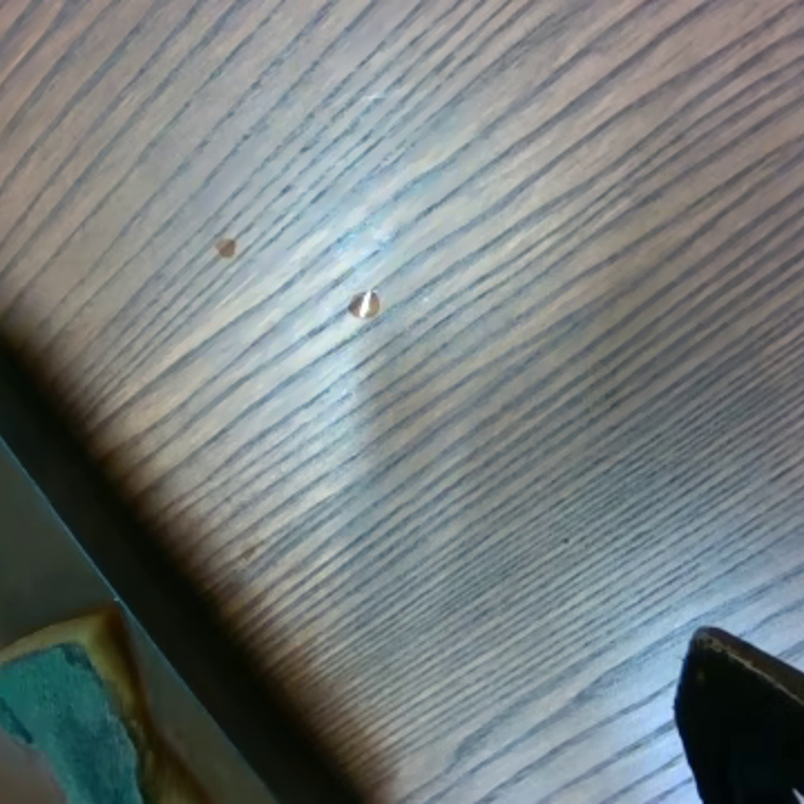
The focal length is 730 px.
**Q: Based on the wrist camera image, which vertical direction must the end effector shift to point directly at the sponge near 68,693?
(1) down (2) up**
(1) down

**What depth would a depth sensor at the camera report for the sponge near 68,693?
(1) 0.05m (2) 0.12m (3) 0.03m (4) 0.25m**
(4) 0.25m

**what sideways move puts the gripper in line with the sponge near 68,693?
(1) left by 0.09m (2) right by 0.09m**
(1) left by 0.09m

